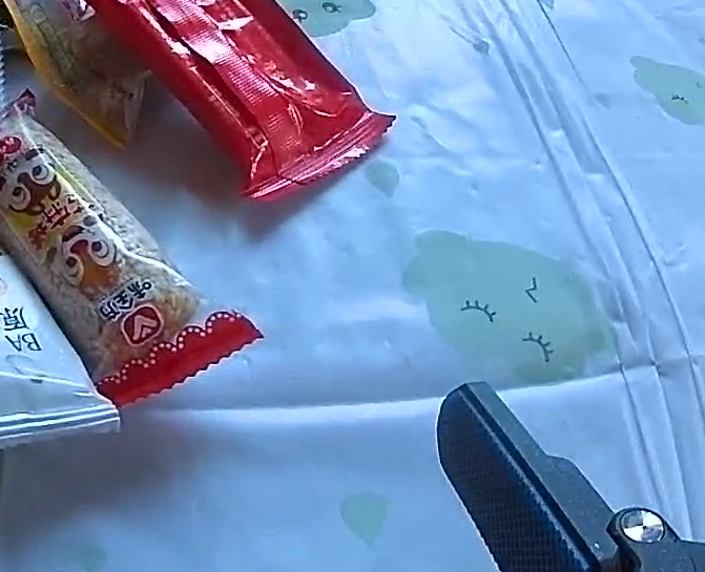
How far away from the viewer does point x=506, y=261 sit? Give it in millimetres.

~201 mm.

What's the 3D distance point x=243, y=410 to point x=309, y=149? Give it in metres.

~0.087 m.

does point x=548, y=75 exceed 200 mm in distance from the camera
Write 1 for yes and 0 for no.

1

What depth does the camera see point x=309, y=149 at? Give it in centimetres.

~20.3 cm.

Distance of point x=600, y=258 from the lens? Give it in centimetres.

~20.7 cm.

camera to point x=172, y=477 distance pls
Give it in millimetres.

~150 mm.

